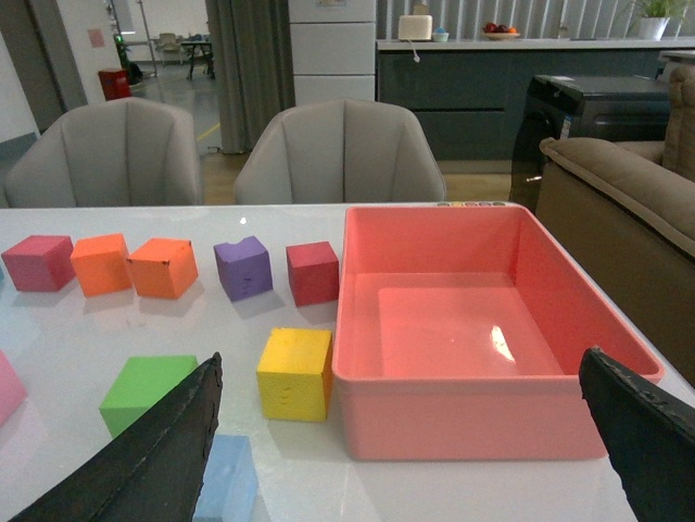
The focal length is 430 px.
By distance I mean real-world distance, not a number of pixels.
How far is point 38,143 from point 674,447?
1288mm

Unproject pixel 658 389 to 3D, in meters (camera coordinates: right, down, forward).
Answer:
(0.060, 0.024, 0.082)

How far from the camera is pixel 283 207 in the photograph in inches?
34.77

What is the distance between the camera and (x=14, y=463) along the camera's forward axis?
0.38 meters

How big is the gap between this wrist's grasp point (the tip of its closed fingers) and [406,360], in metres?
0.39

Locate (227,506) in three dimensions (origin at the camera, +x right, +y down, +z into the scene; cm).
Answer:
(-7.9, 15.6, 28.0)

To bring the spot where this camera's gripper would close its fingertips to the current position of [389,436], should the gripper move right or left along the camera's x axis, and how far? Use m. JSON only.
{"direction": "right", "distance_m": 0.025}

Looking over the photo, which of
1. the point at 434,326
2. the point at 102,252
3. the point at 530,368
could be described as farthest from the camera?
the point at 102,252

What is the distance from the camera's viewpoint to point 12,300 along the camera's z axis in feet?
1.96

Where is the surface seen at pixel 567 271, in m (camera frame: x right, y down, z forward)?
(0.233, 0.005, 0.457)

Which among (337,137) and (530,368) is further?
(337,137)

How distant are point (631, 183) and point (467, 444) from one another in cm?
119.4

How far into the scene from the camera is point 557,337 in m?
0.47

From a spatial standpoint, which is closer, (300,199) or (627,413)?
(627,413)

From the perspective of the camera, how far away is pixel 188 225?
814mm

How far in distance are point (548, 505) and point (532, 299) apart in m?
0.26

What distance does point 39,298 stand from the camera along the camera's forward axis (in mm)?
599

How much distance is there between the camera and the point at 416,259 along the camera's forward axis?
62.4 centimetres

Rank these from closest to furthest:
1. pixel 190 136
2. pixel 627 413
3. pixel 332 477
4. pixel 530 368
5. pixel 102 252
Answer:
pixel 627 413, pixel 332 477, pixel 530 368, pixel 102 252, pixel 190 136

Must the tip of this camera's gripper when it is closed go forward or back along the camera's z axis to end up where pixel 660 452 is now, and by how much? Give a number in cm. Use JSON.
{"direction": "back", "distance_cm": 2.4}

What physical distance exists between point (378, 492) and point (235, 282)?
32.4cm

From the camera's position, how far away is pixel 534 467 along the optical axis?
1.198ft

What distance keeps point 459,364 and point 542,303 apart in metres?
0.13

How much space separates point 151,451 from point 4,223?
1010 mm

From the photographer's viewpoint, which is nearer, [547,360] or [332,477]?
[332,477]

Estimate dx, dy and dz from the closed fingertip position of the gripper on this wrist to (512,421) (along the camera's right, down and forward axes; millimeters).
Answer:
(120, 98, 235)

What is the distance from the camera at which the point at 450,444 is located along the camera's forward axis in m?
0.35
